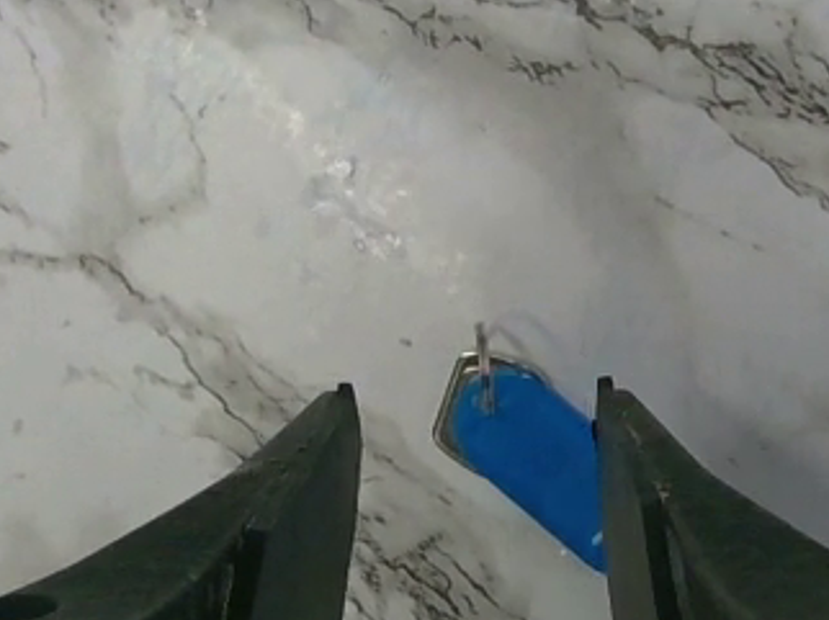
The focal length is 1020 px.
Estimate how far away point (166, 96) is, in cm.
21.0
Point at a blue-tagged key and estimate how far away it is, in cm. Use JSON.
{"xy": [505, 425], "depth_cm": 19.2}
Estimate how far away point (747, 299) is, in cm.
18.0
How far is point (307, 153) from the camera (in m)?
0.202
